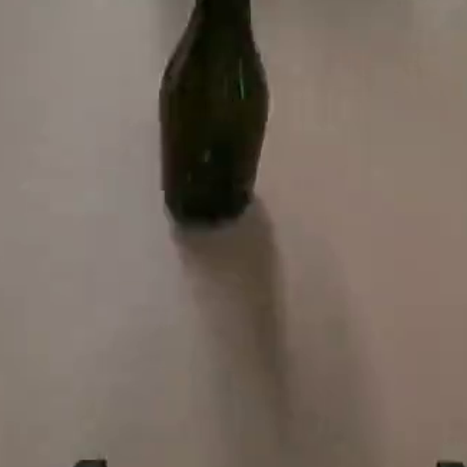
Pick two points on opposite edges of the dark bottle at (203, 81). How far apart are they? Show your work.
Real size ≈ 7.8 cm
Opposite edges: (162, 81), (265, 81)
Size in pixels = 265 - 162 = 103 px
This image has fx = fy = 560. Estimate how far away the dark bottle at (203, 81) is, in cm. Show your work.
Distance = focal length * real size / size in pixels = 560 * 7.8 / 103 = 42.4 cm
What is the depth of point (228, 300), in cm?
50.0
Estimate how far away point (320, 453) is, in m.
0.462
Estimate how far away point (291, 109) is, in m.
0.600
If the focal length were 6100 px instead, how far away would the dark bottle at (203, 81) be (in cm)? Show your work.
Distance = focal length * real size / size in pixels = 6100 * 7.8 / 103 = 461.9 cm
